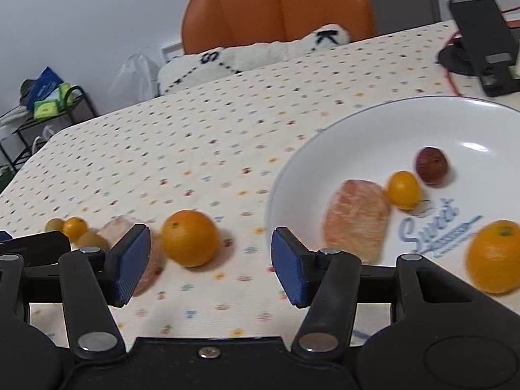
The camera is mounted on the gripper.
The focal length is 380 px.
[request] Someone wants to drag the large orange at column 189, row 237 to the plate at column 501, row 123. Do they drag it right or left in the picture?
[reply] right
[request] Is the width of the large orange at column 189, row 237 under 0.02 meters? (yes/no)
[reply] no
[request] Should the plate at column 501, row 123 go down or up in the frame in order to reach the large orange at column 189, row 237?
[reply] down
